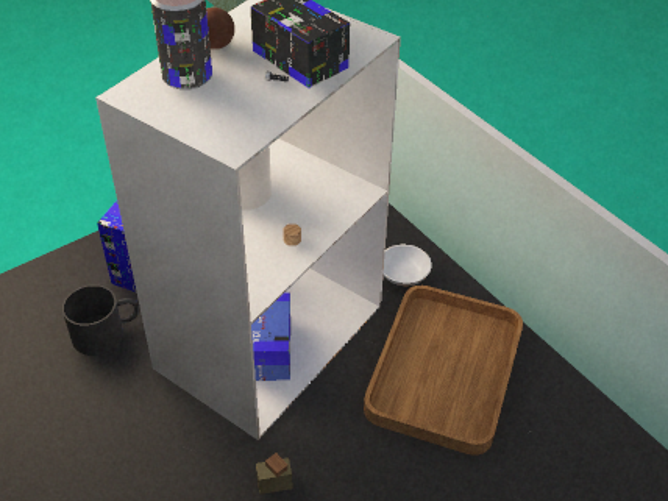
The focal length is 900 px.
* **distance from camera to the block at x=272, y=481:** 1.36 metres
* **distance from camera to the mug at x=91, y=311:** 1.60 metres
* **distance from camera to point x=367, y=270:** 1.59 metres
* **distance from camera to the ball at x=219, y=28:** 1.17 metres
